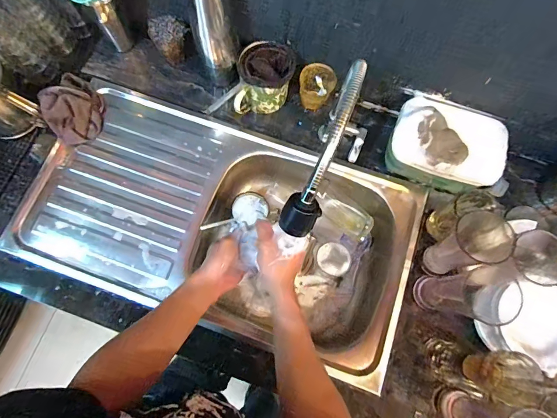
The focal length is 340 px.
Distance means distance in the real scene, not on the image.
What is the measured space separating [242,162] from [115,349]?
18.02 inches

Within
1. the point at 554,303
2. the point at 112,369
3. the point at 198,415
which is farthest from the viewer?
the point at 554,303

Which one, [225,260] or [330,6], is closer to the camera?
[225,260]

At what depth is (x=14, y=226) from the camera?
2.042ft

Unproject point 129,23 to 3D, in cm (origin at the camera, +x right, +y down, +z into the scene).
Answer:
(-32.7, -40.6, 73.6)

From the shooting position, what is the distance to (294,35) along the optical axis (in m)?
0.664

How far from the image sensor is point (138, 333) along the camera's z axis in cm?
45.6

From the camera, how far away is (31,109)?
0.646 metres

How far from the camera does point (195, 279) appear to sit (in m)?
0.521

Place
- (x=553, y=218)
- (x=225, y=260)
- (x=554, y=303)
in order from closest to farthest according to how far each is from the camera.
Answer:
(x=225, y=260) < (x=554, y=303) < (x=553, y=218)

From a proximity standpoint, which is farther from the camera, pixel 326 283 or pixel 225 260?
pixel 326 283

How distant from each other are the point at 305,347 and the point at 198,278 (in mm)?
190

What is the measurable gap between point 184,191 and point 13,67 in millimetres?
385

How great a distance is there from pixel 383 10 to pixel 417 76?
0.443 feet

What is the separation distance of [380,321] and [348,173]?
0.972 feet

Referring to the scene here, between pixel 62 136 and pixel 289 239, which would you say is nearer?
pixel 289 239

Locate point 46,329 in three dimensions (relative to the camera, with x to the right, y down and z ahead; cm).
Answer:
(-94.5, 49.1, 133.1)

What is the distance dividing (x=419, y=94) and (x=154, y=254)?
23.43 inches

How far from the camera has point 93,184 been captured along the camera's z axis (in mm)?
675

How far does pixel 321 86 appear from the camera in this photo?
0.719 metres

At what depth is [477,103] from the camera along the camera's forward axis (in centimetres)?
66.2

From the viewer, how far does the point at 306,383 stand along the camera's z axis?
0.438 metres

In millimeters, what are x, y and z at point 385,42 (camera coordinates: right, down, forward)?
(197, -309, 653)
